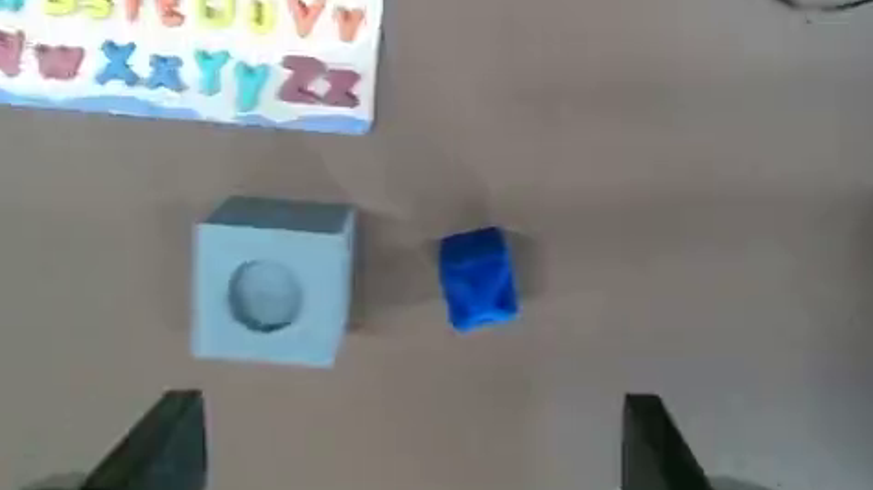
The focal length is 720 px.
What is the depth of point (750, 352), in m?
0.551
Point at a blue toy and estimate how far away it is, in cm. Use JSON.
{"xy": [479, 280], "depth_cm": 46.6}
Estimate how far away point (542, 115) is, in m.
0.516
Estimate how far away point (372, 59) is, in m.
0.504
